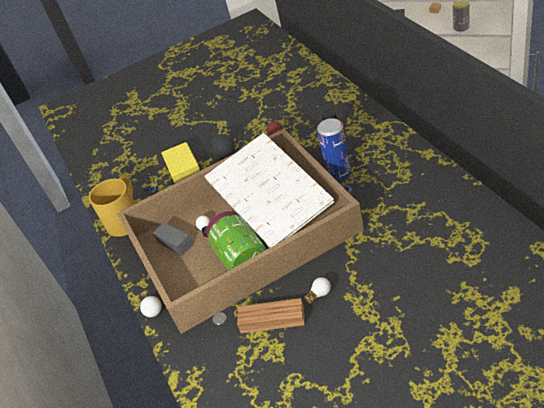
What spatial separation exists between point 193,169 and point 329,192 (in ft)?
1.090

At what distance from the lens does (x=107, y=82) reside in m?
1.873

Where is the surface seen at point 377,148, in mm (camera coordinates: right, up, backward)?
(233, 122, -1426)

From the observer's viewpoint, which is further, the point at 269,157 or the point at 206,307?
the point at 269,157

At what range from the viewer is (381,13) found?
1473 millimetres

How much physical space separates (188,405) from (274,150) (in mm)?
527

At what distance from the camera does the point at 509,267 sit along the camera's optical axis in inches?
44.57

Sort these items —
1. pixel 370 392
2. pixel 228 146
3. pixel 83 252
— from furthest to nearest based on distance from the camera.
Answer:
pixel 83 252
pixel 228 146
pixel 370 392

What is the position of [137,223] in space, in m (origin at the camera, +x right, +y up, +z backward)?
(-0.283, -0.040, -1.366)

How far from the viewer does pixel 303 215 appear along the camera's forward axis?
4.049 ft

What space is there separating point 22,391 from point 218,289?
1.309 ft

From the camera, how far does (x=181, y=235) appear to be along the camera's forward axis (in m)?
1.313

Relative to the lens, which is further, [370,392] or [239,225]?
[239,225]

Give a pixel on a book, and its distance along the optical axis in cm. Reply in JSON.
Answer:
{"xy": [269, 190], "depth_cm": 127.8}

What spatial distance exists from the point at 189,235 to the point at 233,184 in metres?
0.138

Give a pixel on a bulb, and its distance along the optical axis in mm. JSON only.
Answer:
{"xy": [318, 289], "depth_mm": 1154}

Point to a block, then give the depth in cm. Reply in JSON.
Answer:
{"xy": [270, 316], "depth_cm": 113.6}

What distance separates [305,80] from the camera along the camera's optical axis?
1669 mm

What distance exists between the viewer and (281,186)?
1278 mm

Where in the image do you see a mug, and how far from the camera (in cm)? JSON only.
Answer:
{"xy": [112, 210], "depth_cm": 134.8}

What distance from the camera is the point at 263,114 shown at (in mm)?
1604
